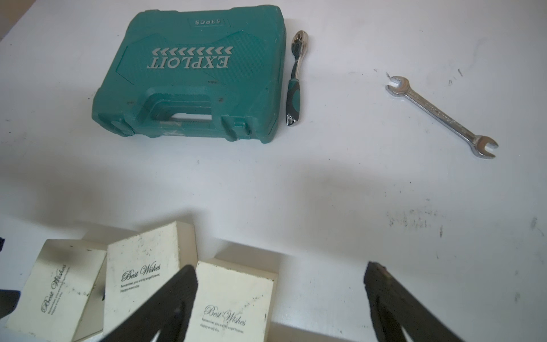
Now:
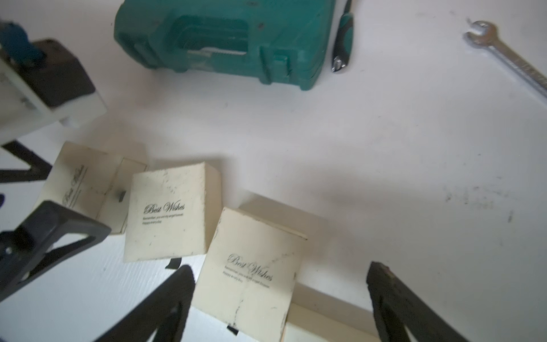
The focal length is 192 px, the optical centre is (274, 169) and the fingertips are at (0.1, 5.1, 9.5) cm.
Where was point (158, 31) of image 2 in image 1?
[133, 109]
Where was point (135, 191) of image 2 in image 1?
[111, 260]
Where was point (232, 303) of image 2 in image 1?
out of view
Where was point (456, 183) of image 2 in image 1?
[396, 208]
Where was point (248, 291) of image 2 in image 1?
[224, 338]
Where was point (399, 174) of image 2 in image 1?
[350, 207]
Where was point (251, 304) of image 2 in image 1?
out of view
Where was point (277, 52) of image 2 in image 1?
[236, 119]
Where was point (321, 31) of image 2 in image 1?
[270, 100]
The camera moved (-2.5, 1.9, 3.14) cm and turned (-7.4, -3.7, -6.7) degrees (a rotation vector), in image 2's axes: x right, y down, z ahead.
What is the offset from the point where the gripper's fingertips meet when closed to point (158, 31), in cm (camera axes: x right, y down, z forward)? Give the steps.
Match in image 1: (133, 109)
Lens distortion: small, but non-square pixels can throw off triangulation
Estimated depth ≈ 21.0 cm
Right of the camera ≈ -12.7 cm
Down from the camera ≈ -14.1 cm
From the fingertips = (right, down, depth) - fingertips = (-12.7, -14.1, 21.0) - (0.1, 5.1, 9.5) = (-12.8, -19.2, 11.5) cm
Between the fingers? no
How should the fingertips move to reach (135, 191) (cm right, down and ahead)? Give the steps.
Match in image 1: (111, 260)
Lens distortion: small, but non-square pixels can throw off triangulation
Estimated depth ≈ 18.3 cm
Right of the camera ≈ -13.3 cm
Down from the camera ≈ 1.9 cm
From the fingertips = (right, down, depth) - fingertips = (-13.3, 1.9, 18.3) - (0.1, 5.1, 9.5) = (-13.4, -3.2, 8.8) cm
Between the fingers? no
